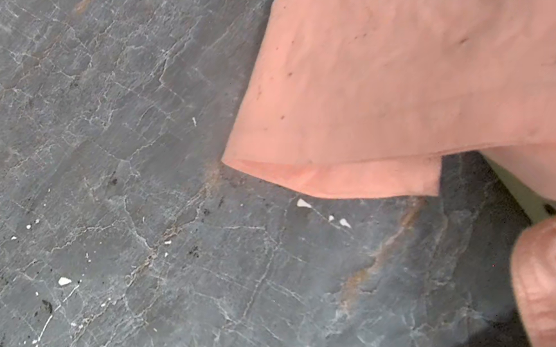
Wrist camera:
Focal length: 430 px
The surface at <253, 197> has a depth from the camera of 282 mm.
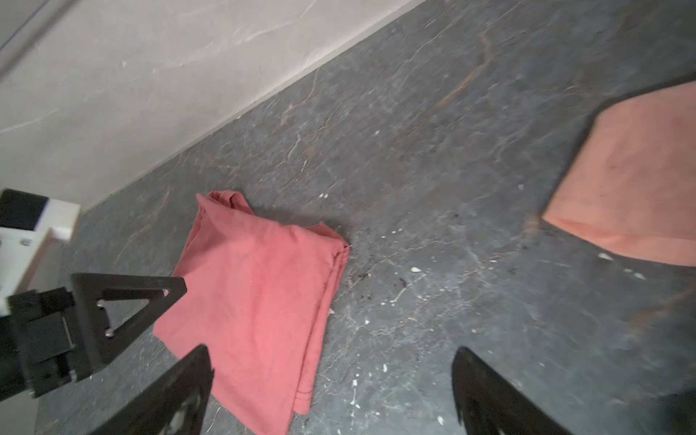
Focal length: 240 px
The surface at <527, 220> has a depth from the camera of 244 mm.
